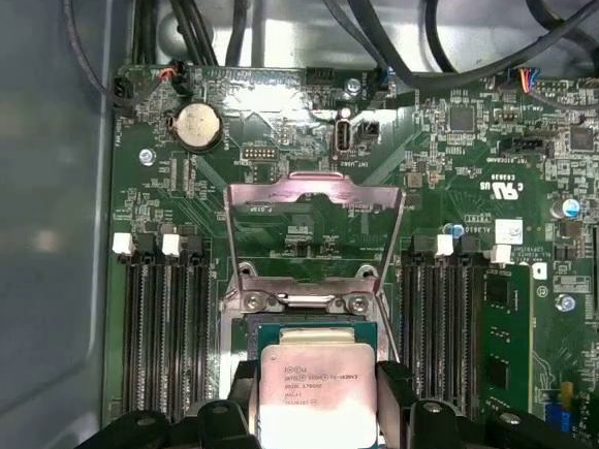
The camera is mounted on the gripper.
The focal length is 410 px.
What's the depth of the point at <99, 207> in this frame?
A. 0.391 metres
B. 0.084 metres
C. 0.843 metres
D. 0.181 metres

D. 0.181 metres

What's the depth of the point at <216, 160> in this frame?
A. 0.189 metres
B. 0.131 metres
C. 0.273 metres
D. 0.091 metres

A. 0.189 metres

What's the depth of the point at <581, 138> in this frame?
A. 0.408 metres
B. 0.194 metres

B. 0.194 metres

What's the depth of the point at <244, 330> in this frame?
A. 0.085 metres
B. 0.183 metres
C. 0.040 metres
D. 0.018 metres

B. 0.183 metres

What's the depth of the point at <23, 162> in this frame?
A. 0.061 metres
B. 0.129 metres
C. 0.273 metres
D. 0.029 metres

B. 0.129 metres

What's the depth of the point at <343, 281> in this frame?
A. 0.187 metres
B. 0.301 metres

A. 0.187 metres

